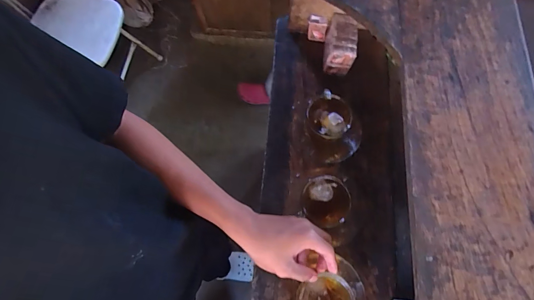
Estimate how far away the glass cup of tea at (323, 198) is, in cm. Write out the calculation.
Opposite edges: (326, 175), (326, 228)
True size ~ 8.8 cm
Apparent size = 228 - 175 = 53 px
Focal length ~ 320 px
Distance from the camera = focal length * true size / apparent size = 320 * 8.8 / 53 = 53.1 cm
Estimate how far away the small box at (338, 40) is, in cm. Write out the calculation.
Opposite edges: (344, 14), (338, 75)
True size ~ 12.4 cm
Apparent size = sqrt((344 - 338)**2 + (75 - 14)**2) = 61 px
Distance from the camera = focal length * true size / apparent size = 320 * 12.4 / 61 = 65.0 cm
